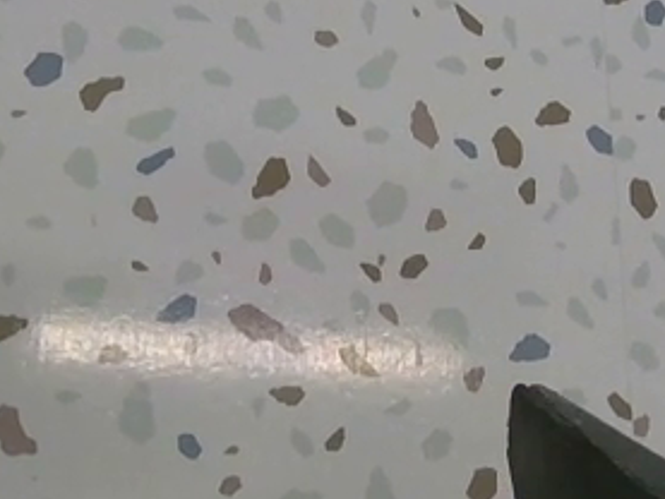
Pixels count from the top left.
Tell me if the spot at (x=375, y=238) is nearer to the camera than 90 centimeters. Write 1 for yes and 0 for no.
1
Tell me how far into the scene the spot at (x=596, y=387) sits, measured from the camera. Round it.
~40 centimeters
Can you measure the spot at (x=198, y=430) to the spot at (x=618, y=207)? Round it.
~22 centimeters
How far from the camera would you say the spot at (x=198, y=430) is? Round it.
~33 centimeters
